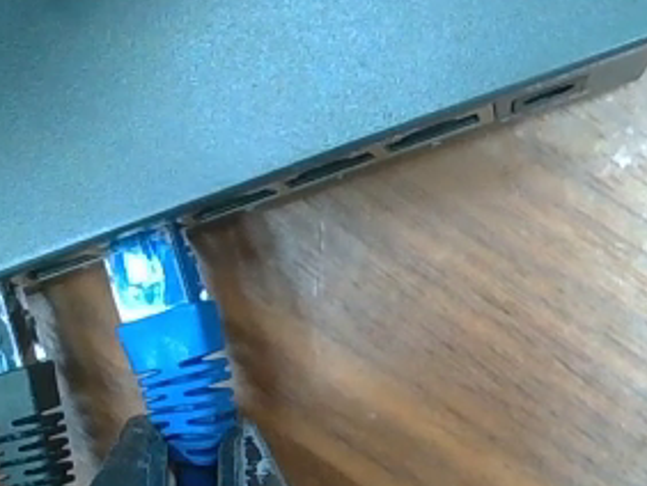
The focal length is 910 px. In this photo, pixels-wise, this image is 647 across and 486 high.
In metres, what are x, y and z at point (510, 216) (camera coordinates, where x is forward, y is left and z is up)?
(0.141, -0.028, 0.004)

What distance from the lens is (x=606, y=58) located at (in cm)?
11.2

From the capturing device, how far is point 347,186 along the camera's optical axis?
0.477 feet

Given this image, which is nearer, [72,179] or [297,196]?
[72,179]

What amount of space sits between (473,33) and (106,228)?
0.174 ft

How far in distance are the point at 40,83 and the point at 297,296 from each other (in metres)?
0.052

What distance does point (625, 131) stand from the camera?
138mm

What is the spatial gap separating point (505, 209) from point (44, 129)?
0.069 meters

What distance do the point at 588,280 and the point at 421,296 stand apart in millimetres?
24

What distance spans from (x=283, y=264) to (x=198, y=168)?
3.2 cm

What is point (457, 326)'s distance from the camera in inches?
5.63

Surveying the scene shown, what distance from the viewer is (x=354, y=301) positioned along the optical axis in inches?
5.74

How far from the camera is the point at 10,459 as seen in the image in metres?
0.130

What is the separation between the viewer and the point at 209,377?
0.125 m

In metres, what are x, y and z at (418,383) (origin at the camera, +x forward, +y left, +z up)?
(0.144, -0.015, -0.022)

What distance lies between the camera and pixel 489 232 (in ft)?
0.465

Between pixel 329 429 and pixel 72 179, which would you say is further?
pixel 329 429

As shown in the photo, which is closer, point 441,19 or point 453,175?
point 441,19

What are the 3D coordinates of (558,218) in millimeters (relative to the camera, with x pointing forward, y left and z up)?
(140, -34, 3)

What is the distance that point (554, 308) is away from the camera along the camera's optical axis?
5.52 inches

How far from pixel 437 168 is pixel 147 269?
0.048m
